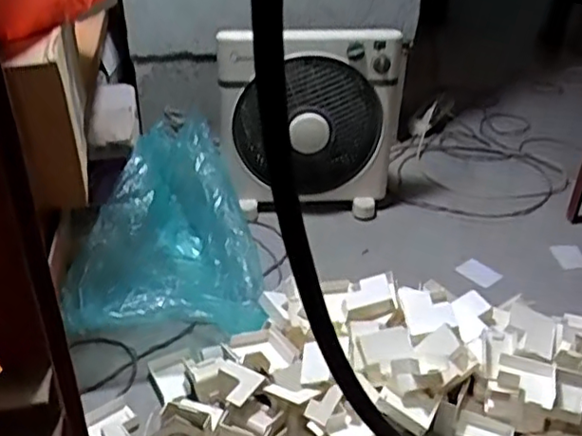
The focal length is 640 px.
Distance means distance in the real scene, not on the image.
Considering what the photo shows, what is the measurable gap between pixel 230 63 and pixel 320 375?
1.990 ft

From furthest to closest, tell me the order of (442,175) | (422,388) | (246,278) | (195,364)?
(442,175) → (246,278) → (195,364) → (422,388)

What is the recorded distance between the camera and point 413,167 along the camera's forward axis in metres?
1.49

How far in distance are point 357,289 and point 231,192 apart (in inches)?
12.83

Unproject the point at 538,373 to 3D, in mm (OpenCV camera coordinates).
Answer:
(325, 205, 845)

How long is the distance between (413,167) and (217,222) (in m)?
0.55

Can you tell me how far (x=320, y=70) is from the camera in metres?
1.15

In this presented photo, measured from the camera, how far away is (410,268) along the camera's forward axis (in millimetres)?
1389

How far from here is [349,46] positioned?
3.834 ft

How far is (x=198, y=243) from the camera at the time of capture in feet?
3.83

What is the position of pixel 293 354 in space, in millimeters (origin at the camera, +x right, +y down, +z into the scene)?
(4, 198, 916)

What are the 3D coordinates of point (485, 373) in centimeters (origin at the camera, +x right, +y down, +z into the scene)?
(26.0, 20.9, 85.9)

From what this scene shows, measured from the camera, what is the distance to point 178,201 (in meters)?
1.26

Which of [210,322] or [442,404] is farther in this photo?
[210,322]

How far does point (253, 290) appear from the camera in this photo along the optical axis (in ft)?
3.38

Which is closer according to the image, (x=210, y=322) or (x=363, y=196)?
(x=210, y=322)

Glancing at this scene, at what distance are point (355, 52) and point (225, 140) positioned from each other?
0.31 metres

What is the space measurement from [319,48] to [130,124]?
379 mm

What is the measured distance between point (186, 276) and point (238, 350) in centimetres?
21.4

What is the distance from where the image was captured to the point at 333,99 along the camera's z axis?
3.965 feet

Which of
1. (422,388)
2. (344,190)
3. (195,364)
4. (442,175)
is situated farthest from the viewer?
(442,175)

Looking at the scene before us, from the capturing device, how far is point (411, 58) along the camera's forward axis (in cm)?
150.4

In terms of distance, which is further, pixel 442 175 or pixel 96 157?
pixel 442 175
